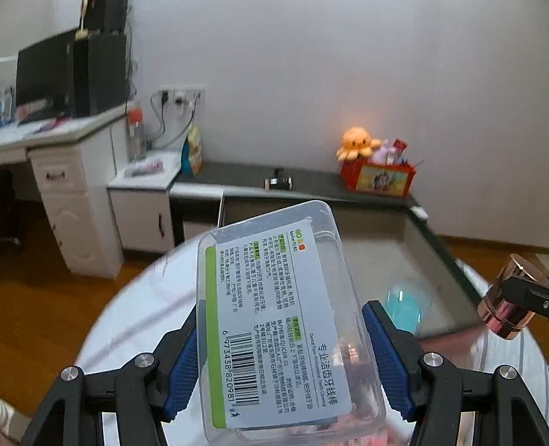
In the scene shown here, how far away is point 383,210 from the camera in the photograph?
0.394 meters

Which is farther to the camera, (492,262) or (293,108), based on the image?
(492,262)

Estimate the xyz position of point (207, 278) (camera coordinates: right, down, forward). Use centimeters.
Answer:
(-2.5, 2.1, 9.9)

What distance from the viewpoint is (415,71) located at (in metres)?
1.126

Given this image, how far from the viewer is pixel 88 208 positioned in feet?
3.064

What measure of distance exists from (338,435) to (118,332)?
0.788 feet

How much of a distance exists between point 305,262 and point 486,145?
1.873 m

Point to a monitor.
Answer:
(47, 78)

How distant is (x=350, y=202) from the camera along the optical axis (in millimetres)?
385

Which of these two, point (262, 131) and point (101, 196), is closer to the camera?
point (101, 196)

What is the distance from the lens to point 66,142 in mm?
776

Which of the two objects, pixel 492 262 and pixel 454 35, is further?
pixel 492 262

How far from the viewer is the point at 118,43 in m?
0.903

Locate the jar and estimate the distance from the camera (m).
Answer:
(499,308), 0.142 m

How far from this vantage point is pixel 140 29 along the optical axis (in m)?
0.991

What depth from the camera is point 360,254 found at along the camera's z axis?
0.364m

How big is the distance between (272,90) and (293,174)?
0.433m

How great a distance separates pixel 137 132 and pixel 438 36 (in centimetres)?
160.9

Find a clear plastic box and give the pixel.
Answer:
(279, 315)

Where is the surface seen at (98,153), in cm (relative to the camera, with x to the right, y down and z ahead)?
(-72.3, -29.2, 94.0)
